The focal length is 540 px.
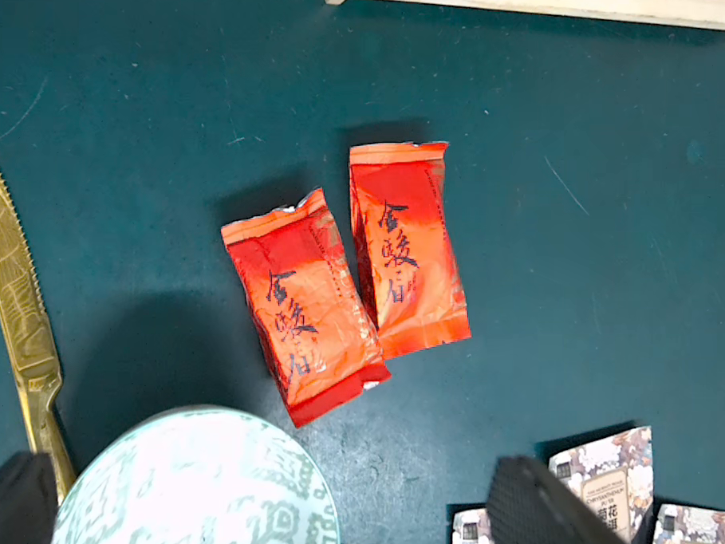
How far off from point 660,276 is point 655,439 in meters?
0.096

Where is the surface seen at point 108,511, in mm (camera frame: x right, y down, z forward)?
(-114, 98, 239)

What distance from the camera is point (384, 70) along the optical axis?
0.289 metres

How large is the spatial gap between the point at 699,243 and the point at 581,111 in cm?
12.2

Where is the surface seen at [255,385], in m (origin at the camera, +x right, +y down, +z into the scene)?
(-0.057, 0.052, 0.278)

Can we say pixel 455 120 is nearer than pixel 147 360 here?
No

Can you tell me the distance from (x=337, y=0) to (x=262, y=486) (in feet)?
0.749

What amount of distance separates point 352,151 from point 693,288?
0.258 metres

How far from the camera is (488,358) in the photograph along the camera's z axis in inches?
13.19

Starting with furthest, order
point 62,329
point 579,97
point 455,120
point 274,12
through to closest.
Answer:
1. point 579,97
2. point 455,120
3. point 274,12
4. point 62,329

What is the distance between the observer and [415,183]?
28.4 cm

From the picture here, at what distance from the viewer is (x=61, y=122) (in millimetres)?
223

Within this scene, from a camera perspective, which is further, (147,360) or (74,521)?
(147,360)

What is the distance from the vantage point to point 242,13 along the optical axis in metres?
0.252

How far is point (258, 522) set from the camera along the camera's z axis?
0.268 m

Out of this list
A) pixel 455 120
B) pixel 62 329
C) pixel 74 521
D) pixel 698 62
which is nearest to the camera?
pixel 74 521

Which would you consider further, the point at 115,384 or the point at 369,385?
the point at 369,385

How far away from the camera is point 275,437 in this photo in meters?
0.229

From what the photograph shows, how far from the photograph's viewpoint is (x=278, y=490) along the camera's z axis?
0.861ft

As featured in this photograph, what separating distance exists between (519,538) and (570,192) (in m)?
0.279

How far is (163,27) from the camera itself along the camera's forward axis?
0.237m

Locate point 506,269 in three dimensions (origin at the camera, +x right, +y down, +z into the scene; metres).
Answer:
(0.080, -0.004, 0.334)

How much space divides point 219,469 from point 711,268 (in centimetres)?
33.9
